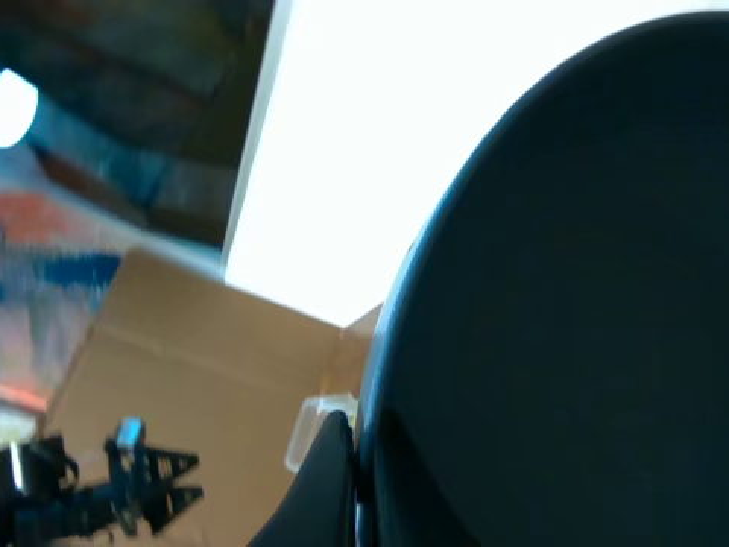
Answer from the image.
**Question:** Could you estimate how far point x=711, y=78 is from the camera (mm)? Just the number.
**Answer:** 127

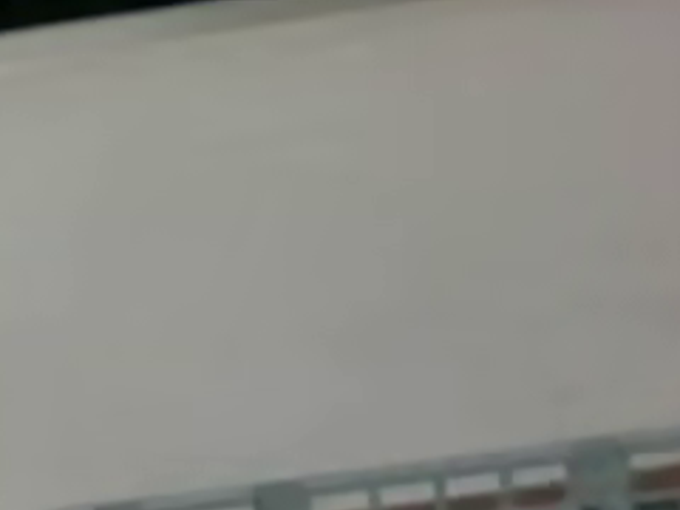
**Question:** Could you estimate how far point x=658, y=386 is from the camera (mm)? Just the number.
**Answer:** 723

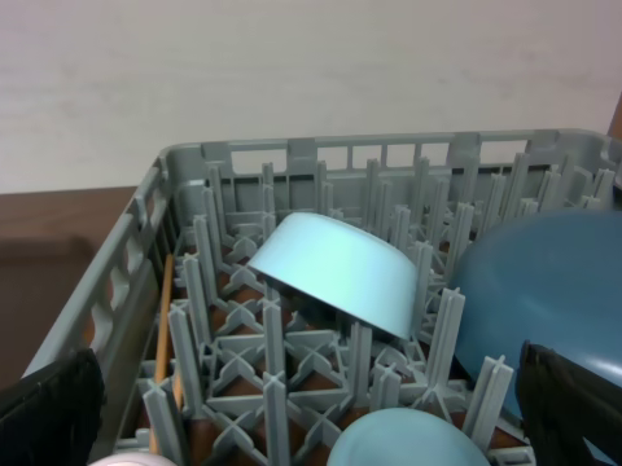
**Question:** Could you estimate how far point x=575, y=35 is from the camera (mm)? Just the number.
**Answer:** 575

